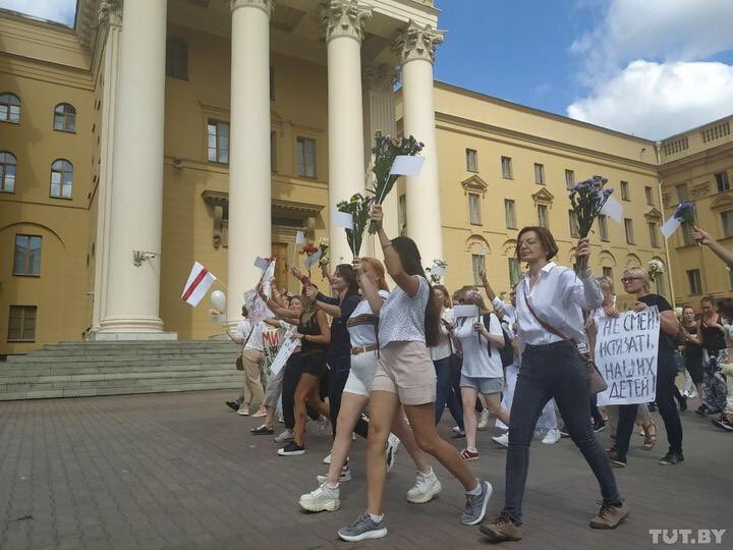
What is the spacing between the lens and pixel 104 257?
22.6m

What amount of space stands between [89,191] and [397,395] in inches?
1094

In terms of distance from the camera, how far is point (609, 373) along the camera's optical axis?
645cm

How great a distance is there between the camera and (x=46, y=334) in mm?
26391

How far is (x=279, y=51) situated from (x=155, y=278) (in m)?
15.4

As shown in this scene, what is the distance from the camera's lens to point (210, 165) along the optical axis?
26.2 metres

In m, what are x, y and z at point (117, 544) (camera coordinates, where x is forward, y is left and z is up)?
(3.87, 1.66, -1.80)

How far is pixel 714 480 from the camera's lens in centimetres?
545

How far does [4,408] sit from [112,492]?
8.48m

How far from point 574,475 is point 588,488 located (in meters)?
0.56

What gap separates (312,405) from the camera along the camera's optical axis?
7621mm

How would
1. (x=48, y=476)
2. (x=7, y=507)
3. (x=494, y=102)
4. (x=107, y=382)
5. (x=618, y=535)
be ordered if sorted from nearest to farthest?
(x=618, y=535) → (x=7, y=507) → (x=48, y=476) → (x=107, y=382) → (x=494, y=102)

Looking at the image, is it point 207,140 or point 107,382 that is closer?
point 107,382

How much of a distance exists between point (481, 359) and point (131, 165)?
51.6 feet

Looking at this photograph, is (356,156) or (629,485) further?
(356,156)

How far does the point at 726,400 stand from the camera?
8906mm

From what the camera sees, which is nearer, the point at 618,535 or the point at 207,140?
the point at 618,535

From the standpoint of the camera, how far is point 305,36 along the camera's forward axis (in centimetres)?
2908

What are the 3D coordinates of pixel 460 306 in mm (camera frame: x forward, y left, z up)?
(7547, -1225, -404)

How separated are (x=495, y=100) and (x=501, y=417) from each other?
113ft

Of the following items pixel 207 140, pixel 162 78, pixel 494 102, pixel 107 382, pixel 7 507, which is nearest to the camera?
pixel 7 507

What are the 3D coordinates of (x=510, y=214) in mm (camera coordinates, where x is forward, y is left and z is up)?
(37406, -9287, 3905)

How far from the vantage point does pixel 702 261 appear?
42.8m
